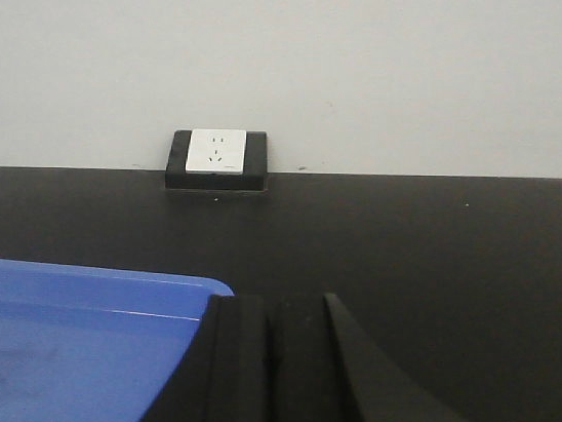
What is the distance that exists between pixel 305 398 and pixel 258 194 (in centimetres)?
64.8

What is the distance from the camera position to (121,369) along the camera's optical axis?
0.38 m

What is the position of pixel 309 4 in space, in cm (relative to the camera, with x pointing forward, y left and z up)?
(73.4, -4.1, 30.0)

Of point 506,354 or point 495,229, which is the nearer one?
point 506,354

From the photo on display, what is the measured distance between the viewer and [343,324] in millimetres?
101

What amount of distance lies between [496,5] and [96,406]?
715mm

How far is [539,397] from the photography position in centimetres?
35.9

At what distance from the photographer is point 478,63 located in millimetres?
757

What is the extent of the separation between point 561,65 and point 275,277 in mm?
560

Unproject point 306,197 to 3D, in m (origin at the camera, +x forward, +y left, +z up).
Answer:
(0.717, -0.035, 0.019)

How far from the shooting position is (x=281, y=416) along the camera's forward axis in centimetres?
8.0

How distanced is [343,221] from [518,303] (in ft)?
0.75

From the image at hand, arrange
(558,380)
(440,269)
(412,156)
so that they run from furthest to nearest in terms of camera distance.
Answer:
(412,156)
(440,269)
(558,380)

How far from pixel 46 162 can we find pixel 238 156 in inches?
13.02

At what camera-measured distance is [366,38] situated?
2.457ft

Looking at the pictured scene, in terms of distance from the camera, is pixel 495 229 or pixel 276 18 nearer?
pixel 495 229

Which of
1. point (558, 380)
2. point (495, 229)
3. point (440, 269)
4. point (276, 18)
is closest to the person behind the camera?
point (558, 380)

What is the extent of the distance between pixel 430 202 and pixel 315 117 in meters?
0.22

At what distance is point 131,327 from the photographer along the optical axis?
0.42 metres

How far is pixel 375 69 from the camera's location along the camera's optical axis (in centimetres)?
76.5

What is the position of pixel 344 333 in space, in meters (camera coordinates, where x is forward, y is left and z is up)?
(0.098, -0.012, -0.023)

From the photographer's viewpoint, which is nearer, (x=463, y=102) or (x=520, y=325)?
(x=520, y=325)

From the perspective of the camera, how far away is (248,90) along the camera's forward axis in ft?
2.57
